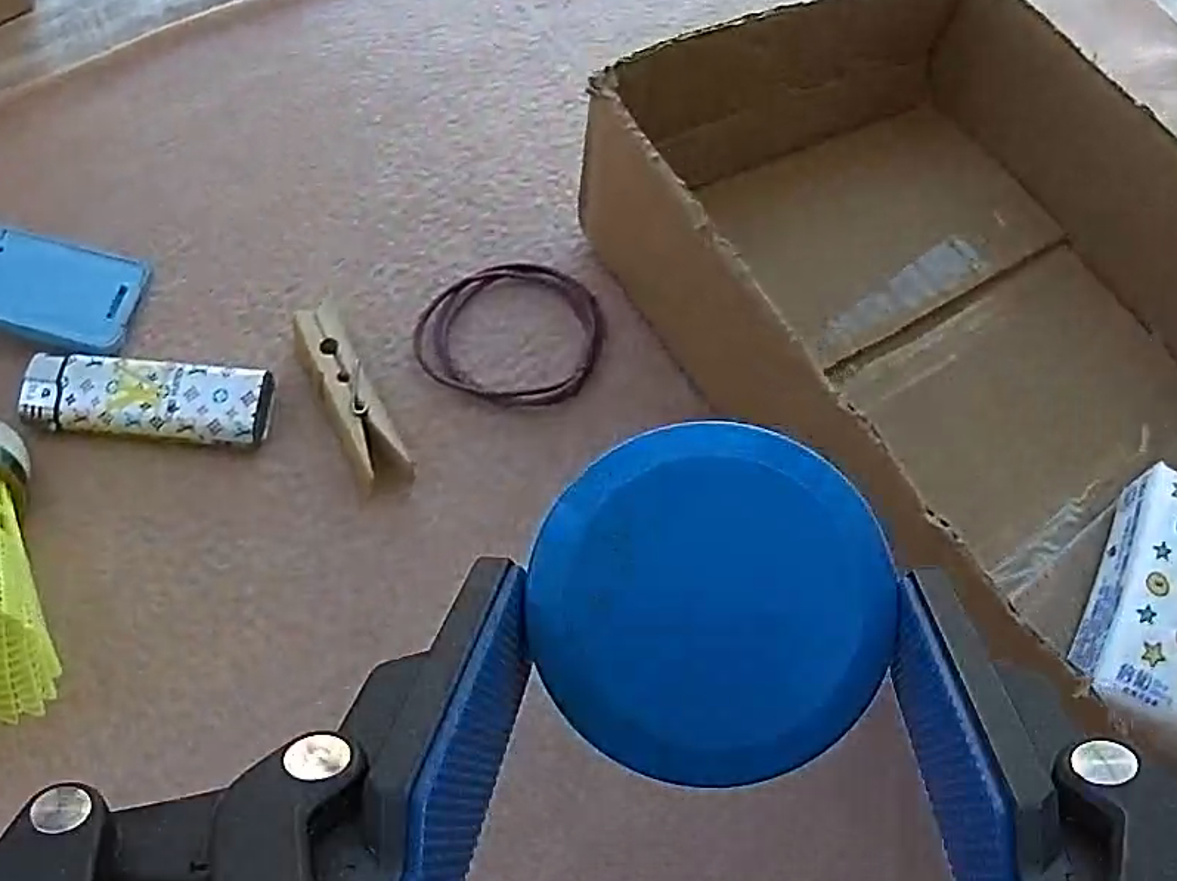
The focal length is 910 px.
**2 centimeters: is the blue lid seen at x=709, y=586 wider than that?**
yes

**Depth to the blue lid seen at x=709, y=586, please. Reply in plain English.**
It's 11.1 centimeters away.

